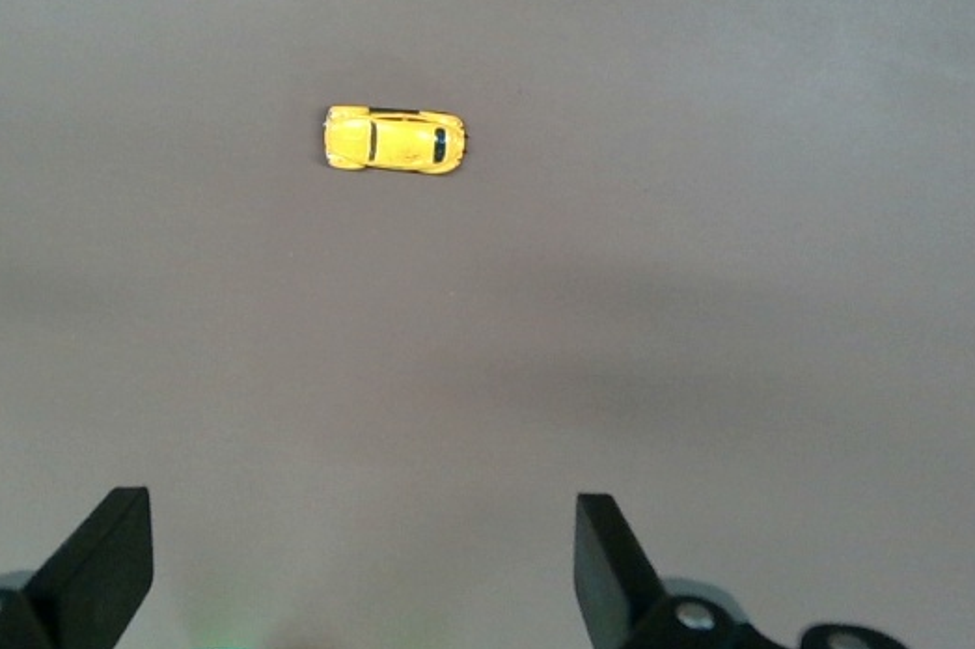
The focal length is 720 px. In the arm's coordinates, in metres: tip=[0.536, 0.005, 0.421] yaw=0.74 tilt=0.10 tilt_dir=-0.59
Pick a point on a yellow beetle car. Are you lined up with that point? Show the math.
Yellow beetle car: at (364, 138)
Where the gripper would land: (384, 206)
Gap right in the picture ≈ -0.014 m
Gap up in the picture ≈ 0.056 m
Picture right, in the arm's axes = (cos(yaw), sin(yaw)) = (cos(0.74), sin(0.74)) = (0.738, 0.674)
Picture up, in the arm's axes = (-sin(yaw), cos(yaw)) = (-0.674, 0.738)
Move = gap right × picture right + gap up × picture up = -0.014 × (0.738, 0.674) + 0.056 × (-0.674, 0.738) = (-0.048, 0.032) m
New position = tip + move = (0.536, 0.005) + (-0.048, 0.032) = (0.488, 0.037) m
Length of the move = √((-0.048)² + 0.032²) = 0.058 m
Lined up (within 0.02 m)? 0.058 ≥ 0.02, so no
